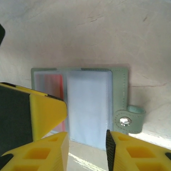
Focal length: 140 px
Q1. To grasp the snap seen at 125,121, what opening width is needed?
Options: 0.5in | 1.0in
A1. 0.5in

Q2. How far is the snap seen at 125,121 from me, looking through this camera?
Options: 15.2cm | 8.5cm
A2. 15.2cm

